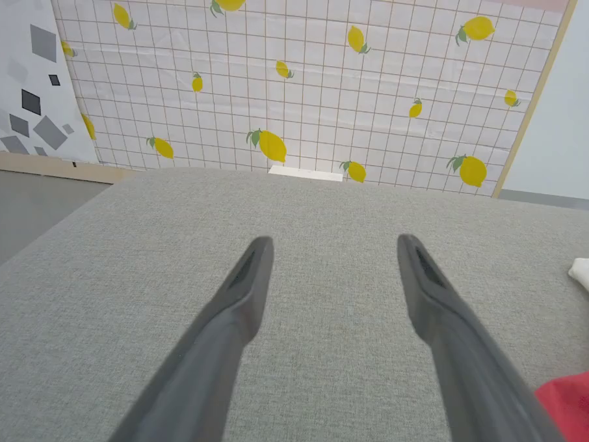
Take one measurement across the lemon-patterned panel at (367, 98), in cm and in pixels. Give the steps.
Physical span ≈ 124.9 cm
Edge pixels: (77, 98), (536, 98)
Apparent span = 536 − 77 = 459 px
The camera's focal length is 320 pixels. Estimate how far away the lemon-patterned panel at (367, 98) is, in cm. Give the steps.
Distance from the camera = focal length × physical span ÷ apparent span = 320 × 124.9 ÷ 459 = 87.1 cm
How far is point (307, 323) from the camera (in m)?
0.223
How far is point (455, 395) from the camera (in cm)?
6.2
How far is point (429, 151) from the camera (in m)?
0.887
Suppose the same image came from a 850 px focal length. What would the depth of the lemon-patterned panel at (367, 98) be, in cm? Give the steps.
Distance from the camera = focal length × physical span ÷ apparent span = 850 × 124.9 ÷ 459 = 231.3 cm
